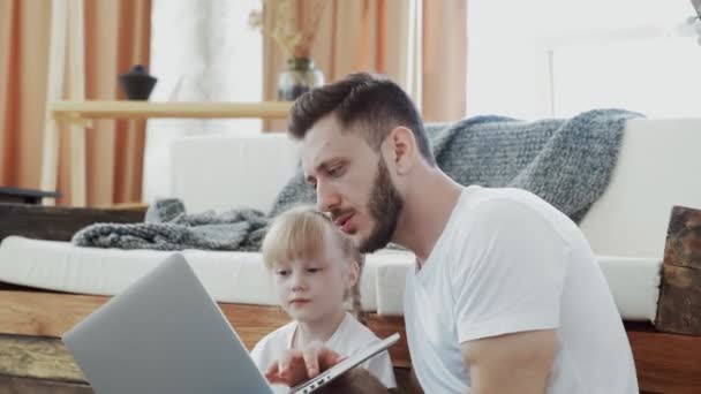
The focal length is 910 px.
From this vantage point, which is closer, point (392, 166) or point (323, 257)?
point (392, 166)

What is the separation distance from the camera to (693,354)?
3.94 ft

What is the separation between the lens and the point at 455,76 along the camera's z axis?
2.72 m

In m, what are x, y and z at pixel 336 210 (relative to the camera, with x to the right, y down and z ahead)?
(-0.02, 0.02, 1.09)

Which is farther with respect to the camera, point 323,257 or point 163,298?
point 323,257

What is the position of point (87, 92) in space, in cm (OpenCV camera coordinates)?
(-92, -36, 315)

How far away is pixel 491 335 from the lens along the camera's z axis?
3.10 ft

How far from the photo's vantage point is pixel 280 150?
235cm

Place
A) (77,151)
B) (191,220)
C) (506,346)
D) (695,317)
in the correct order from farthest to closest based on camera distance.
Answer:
(77,151) → (191,220) → (695,317) → (506,346)

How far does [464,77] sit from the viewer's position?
8.95 ft

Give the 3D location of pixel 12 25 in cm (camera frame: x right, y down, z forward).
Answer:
(-116, -59, 311)

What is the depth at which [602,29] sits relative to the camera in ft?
8.48

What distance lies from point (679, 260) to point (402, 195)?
41 centimetres

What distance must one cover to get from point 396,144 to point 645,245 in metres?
0.88

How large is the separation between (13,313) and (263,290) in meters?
0.58

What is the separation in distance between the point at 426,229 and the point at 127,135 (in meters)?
2.24

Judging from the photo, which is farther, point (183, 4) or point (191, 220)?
point (183, 4)

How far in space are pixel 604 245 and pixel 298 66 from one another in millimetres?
1125

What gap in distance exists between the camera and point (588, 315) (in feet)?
3.33

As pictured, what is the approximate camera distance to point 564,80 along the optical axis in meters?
2.69

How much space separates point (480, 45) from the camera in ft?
9.08

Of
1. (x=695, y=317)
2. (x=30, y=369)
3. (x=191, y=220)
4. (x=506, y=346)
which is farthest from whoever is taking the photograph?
(x=191, y=220)

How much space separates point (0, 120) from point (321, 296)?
2.07 m
